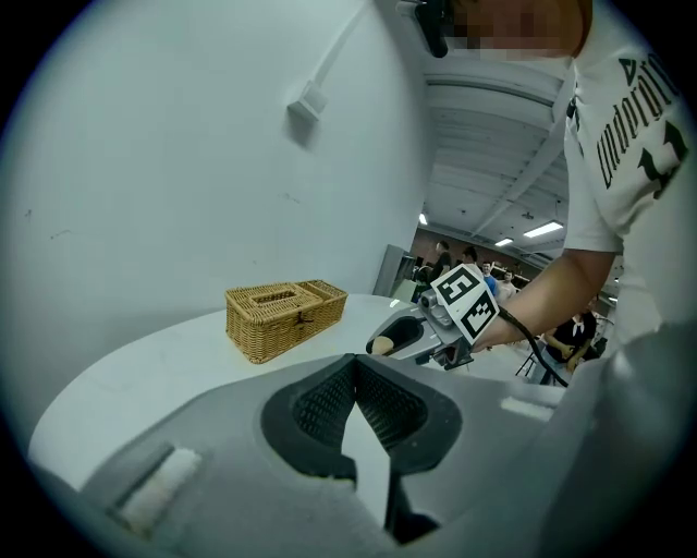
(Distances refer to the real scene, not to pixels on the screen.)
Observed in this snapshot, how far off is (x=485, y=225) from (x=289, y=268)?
4.946m

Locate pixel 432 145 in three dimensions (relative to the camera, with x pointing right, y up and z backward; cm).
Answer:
(96.8, 155.2, -151.6)

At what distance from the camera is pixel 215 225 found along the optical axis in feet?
0.899

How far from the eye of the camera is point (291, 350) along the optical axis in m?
0.355

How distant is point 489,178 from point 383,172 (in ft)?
8.059

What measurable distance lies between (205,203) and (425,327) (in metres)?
0.443

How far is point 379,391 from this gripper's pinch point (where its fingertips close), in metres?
0.032

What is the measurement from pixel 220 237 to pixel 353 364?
0.368 m

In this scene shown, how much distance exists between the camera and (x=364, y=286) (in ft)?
3.700

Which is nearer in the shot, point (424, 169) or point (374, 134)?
point (374, 134)

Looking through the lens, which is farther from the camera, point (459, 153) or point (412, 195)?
point (459, 153)

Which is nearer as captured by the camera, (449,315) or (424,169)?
(449,315)

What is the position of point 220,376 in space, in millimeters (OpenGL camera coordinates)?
(-235, -180, -224)

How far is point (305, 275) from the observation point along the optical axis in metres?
0.564

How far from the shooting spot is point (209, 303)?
31.0 cm

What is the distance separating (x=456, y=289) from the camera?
0.192 m

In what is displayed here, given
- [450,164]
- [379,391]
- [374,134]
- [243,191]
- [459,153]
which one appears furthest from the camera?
[450,164]

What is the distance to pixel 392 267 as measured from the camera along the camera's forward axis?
4.105 ft

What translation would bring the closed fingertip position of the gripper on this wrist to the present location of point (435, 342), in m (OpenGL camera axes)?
(0.102, -0.032, -0.082)

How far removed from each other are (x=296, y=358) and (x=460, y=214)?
4.960 meters

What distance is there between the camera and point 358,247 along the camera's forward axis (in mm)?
849

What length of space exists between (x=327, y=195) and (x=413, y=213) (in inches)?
56.35

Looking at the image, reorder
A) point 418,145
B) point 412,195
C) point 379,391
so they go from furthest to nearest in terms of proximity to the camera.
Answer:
point 412,195
point 418,145
point 379,391

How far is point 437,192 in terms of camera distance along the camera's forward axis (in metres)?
3.159

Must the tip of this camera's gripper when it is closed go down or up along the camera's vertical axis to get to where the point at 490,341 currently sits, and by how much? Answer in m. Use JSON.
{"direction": "down", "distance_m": 0.048}

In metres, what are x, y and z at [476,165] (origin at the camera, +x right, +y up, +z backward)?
(1.805, 1.610, -1.749)

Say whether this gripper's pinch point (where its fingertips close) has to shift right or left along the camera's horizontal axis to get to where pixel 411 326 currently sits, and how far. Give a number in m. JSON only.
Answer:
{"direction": "right", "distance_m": 0.088}
